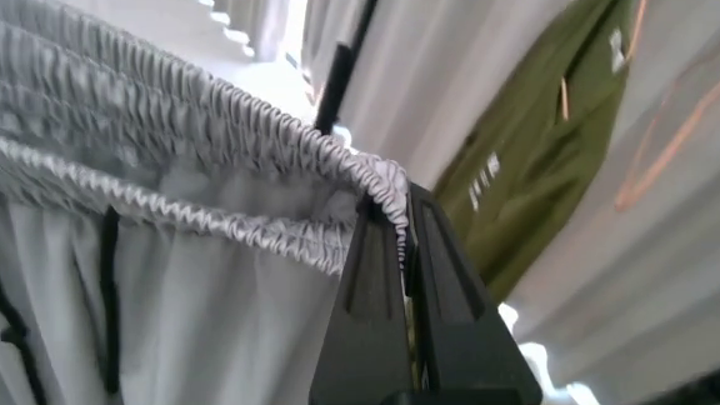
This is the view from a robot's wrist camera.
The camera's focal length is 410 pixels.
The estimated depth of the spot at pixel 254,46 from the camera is 201.5cm.
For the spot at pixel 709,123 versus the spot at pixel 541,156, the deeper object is the spot at pixel 709,123.
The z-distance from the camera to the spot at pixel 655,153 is 93.4cm.
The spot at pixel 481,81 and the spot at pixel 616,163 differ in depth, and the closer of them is the spot at pixel 616,163.
